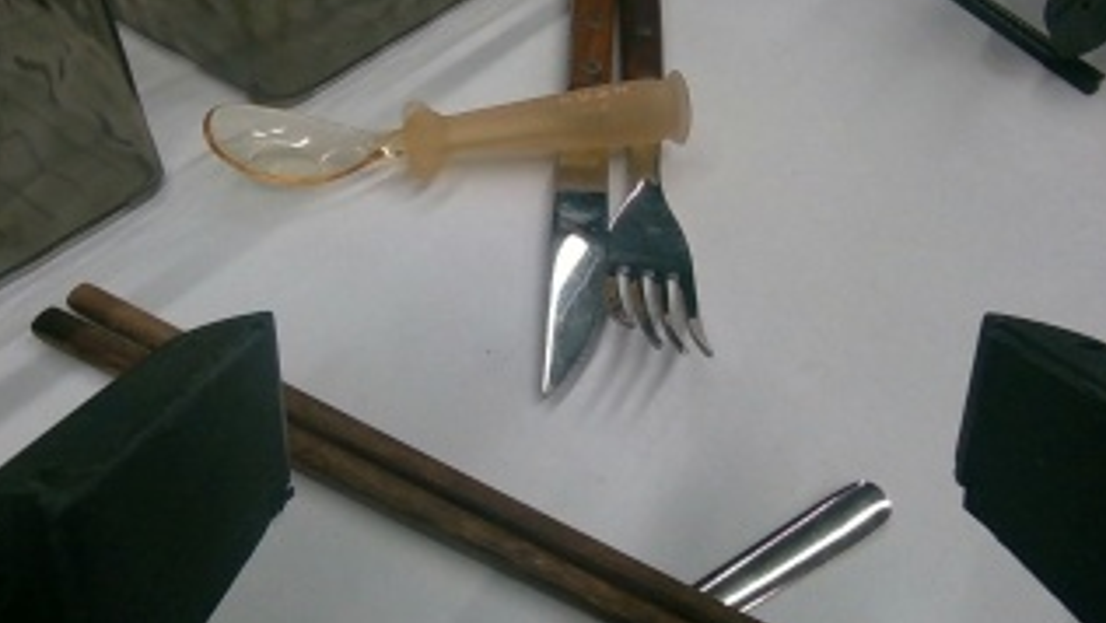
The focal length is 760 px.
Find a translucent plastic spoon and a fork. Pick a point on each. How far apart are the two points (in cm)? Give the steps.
Translucent plastic spoon: pixel (292, 148), depth ≈ 20.9 cm
Fork: pixel (652, 285), depth ≈ 19.1 cm
Offset across the image ≈ 10.4 cm
Depth offset = 20.9 − 19.1 = 1.8 cm
Total distance = √(offset across the image² + depth offset²) = √(10.4² + 1.8²) = 10.6 cm
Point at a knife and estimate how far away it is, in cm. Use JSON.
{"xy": [582, 173], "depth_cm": 21.1}
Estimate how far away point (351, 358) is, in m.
0.17
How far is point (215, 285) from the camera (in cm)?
17.9
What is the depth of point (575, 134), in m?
0.21
